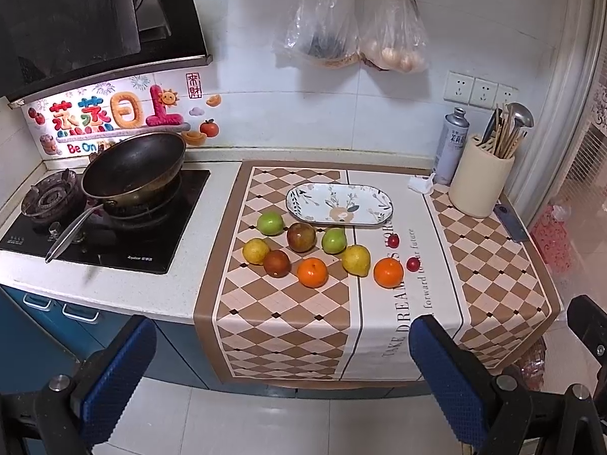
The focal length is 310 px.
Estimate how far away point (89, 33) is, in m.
0.50
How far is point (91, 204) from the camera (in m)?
0.74
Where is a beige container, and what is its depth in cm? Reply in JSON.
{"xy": [480, 176], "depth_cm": 70.2}
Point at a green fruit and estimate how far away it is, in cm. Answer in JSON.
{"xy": [335, 241], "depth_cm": 67.7}
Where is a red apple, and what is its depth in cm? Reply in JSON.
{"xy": [209, 128], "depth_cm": 93.2}
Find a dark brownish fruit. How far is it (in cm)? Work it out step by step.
Position in the image: (301, 237)
Edge pixels: (301, 222), (301, 253)
Apparent size = 253 − 222 = 31 px
True size ≈ 6.9 cm
Distance = focal length × true size ÷ apparent size = 310 × 6.9 ÷ 31 = 69.0 cm
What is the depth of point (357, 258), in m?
0.63
